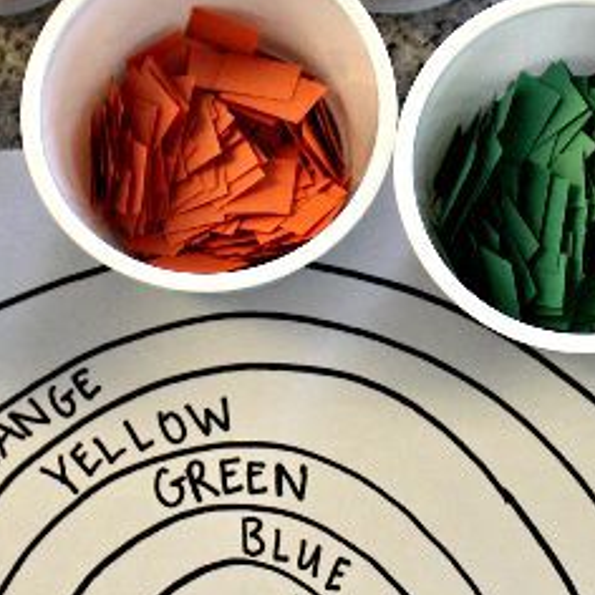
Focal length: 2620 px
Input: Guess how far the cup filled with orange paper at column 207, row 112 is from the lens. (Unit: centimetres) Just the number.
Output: 50.6
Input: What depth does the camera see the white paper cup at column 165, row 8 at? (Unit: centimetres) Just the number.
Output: 50.8
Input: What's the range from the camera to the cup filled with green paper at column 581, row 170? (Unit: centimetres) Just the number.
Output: 49.8
